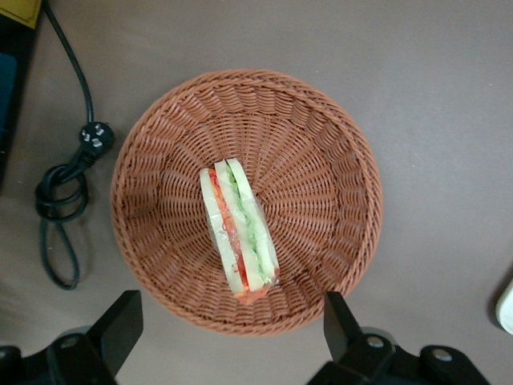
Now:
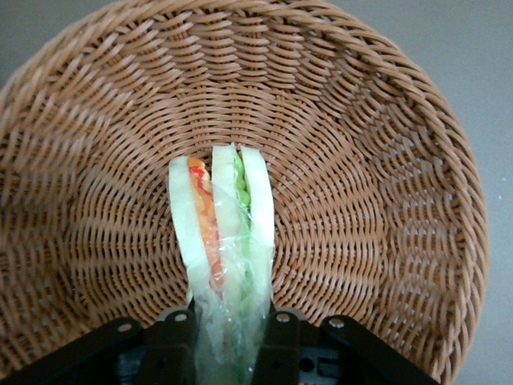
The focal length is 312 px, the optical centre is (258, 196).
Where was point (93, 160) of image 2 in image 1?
[167, 164]
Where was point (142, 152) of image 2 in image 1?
[193, 158]
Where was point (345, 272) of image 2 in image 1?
[313, 217]
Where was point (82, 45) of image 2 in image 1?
[161, 112]
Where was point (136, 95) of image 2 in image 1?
[187, 127]
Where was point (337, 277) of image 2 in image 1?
[308, 220]
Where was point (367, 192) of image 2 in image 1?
[323, 170]
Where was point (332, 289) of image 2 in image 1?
[305, 227]
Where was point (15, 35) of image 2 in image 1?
[117, 97]
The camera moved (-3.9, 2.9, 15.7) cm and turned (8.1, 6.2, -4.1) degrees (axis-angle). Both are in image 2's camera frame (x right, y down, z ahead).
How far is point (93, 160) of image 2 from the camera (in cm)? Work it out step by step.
Match in image 1: (167, 164)
Lens distortion: small
Without the rotation = (167, 164) rotated by (-8.1, -6.2, 4.1) degrees = (131, 200)
Parallax in y = 200 - 160 = 40 px
Pixels from centre = 200 - 196 = 4 px
Depth = (focal length × move down - pixels from centre × move ahead) / parallax = (312 × 2.9 - 4 × 15.7) / 40 = (904.8 - 62.8) / 40 = 842 / 40 = 21.1 cm
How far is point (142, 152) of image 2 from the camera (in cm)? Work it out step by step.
Match in image 1: (193, 158)
Lens distortion: small
Without the rotation = (193, 158) rotated by (-8.1, -6.2, 4.1) degrees = (159, 196)
Parallax in y = 196 - 152 = 44 px
Pixels from centre = 196 - 196 = 0 px
Depth = (focal length × move down - pixels from centre × move ahead) / parallax = (312 × 2.9 - 0 × 15.7) / 44 = (904.8 - 0) / 44 = 904.8 / 44 = 20.6 cm
